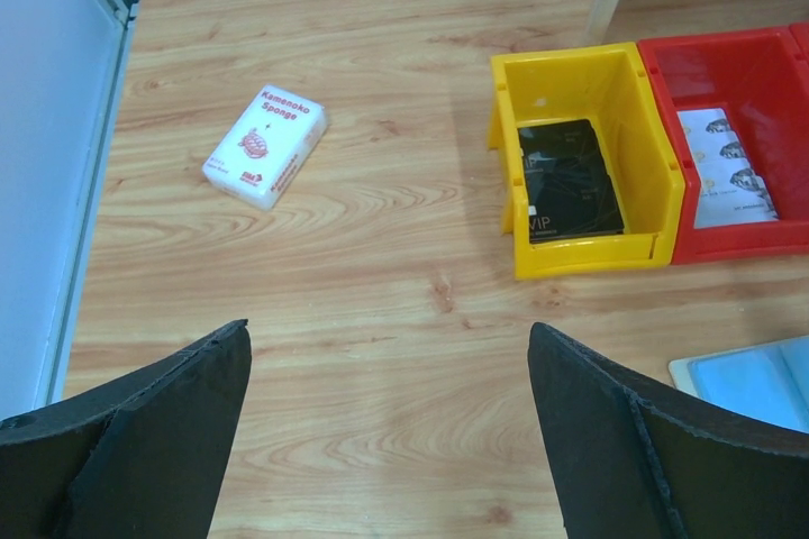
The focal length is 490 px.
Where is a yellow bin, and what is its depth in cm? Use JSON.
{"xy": [578, 83], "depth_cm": 41.8}
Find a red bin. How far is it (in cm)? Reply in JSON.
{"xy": [739, 72], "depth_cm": 41.9}
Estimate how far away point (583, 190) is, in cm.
41.9
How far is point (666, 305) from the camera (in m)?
0.387
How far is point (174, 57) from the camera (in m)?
0.535
